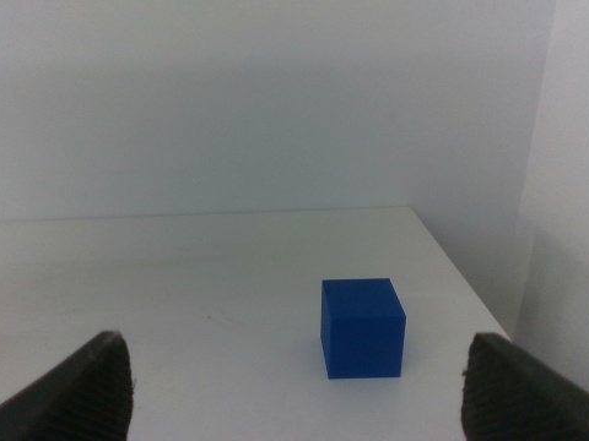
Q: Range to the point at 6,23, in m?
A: 0.556 meters
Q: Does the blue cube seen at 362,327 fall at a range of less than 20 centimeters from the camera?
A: No
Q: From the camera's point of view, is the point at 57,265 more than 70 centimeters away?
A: No
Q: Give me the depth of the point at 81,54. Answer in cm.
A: 57.5 centimeters
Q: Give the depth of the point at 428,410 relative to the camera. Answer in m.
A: 0.358 meters
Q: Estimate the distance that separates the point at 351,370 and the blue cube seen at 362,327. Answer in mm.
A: 36 millimeters
